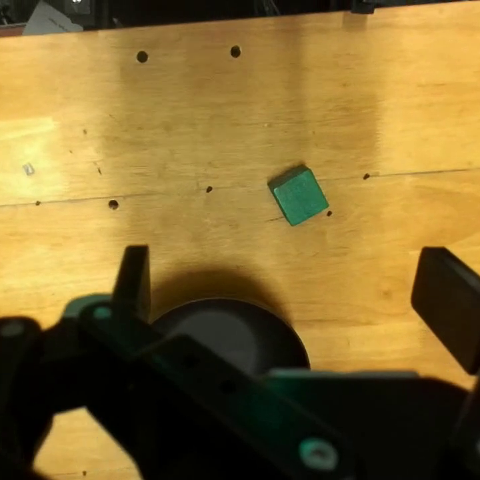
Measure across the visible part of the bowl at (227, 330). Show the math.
Physical size: about 14.0 cm
Edge pixels: (180, 305), (309, 365)
Apparent size = sqrt((309 - 180)^2 + (365 - 305)^2) = 142 px
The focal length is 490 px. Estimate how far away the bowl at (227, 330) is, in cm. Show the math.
Distance = focal length * physical size / apparent size = 490 * 14.0 / 142 = 48.3 cm
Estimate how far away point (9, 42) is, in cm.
42.9
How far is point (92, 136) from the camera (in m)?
0.447
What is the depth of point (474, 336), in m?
0.128
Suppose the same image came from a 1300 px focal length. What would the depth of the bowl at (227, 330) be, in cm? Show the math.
Distance = focal length * physical size / apparent size = 1300 * 14.0 / 142 = 128.2 cm
